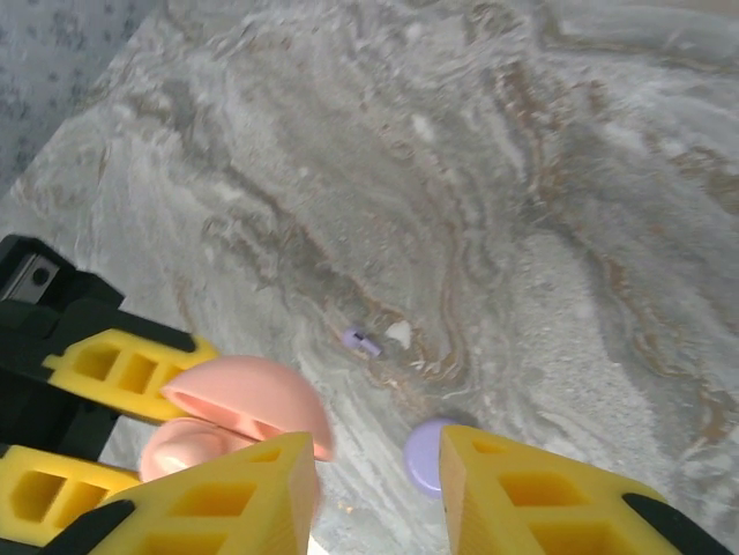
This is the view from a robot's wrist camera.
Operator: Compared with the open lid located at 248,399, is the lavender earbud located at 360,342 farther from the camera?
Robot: yes
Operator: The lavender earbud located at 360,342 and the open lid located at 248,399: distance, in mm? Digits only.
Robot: 225
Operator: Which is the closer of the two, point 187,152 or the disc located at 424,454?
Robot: disc located at 424,454
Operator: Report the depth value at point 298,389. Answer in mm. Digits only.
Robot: 115
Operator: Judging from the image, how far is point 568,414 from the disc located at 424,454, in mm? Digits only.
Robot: 95
